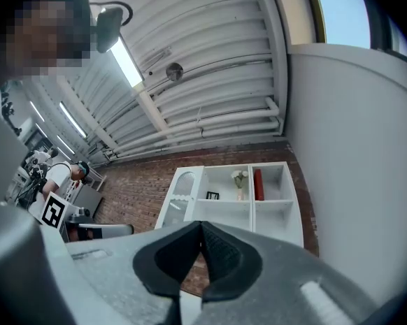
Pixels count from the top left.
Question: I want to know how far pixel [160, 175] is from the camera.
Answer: about 1.68 metres

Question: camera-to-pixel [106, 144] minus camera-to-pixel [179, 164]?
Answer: about 1.10 metres

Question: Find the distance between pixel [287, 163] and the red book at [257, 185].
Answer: about 0.74 metres

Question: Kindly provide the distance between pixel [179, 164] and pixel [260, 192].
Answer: about 1.32 metres

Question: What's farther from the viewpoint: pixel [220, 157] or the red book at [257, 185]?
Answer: pixel [220, 157]

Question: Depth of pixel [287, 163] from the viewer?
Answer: about 1.08 metres

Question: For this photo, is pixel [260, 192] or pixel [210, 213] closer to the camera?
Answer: pixel [260, 192]

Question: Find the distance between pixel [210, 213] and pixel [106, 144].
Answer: about 4.02 metres

